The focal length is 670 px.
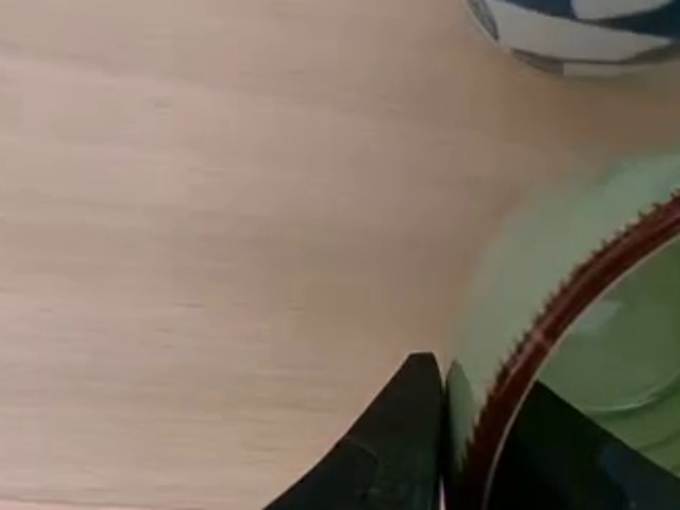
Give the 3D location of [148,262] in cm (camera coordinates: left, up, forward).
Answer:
(4.6, -0.2, 17.0)

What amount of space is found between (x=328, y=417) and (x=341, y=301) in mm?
30

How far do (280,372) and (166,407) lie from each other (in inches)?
1.14

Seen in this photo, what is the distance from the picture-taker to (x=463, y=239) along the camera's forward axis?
17.7 centimetres

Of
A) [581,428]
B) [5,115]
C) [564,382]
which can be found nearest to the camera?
[581,428]

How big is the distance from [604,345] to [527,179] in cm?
5.5

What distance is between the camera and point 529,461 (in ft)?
0.239

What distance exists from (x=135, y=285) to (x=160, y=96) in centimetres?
4.7

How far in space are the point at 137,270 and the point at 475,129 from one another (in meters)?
0.094

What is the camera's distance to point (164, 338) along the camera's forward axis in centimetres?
17.0

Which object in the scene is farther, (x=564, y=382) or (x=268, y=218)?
(x=268, y=218)

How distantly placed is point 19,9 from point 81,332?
7.8cm

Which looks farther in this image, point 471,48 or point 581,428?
point 471,48

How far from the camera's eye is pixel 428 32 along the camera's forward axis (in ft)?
0.580

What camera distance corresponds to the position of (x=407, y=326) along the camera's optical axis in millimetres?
175

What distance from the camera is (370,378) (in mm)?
174

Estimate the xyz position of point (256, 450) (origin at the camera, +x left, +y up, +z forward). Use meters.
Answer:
(0.021, -0.049, 0.171)

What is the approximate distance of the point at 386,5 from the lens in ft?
0.577

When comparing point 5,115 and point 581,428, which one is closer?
point 581,428

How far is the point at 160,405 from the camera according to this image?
16.9 centimetres

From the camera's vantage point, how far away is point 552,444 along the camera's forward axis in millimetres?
71

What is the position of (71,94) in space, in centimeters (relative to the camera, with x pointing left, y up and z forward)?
(6.4, 3.9, 16.8)

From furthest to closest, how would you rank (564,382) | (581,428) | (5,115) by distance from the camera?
1. (5,115)
2. (564,382)
3. (581,428)
